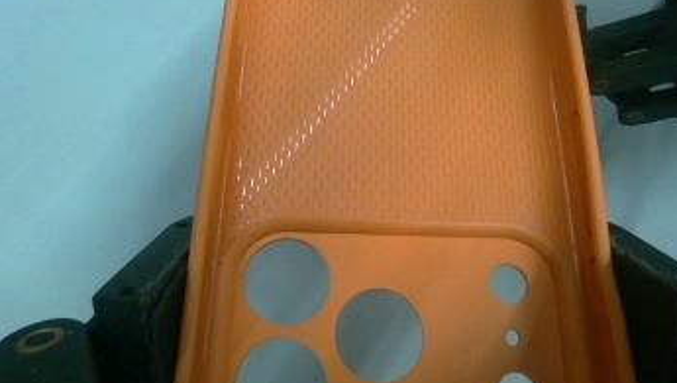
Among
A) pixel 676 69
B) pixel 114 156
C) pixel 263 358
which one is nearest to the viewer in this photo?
pixel 676 69

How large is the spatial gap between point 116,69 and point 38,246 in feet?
0.27

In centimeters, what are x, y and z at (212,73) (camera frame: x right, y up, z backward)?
(-5.5, 5.2, -19.2)

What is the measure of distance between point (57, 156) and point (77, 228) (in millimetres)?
33

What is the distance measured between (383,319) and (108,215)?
0.380 ft

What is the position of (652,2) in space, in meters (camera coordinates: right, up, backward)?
(0.158, 0.095, -0.212)

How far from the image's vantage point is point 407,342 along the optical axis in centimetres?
16.0

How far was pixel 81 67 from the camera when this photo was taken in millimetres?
191

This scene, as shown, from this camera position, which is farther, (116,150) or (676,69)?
(116,150)

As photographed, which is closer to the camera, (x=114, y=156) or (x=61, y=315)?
(x=61, y=315)

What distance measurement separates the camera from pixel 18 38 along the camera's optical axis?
195 mm

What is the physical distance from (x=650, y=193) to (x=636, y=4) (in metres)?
0.10

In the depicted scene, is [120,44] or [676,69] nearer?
[676,69]

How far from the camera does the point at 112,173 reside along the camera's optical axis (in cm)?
17.7

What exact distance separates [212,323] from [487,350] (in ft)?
0.17

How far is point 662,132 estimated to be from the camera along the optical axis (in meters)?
0.19

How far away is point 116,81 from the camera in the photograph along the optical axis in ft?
0.62

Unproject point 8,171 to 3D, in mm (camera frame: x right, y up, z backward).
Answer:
(-133, 8, -176)

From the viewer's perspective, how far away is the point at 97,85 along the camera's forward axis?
18.9cm

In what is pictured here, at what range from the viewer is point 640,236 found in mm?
175

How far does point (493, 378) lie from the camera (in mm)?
77

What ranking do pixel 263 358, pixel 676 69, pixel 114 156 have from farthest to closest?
pixel 114 156, pixel 263 358, pixel 676 69

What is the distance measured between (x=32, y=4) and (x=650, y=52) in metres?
0.25
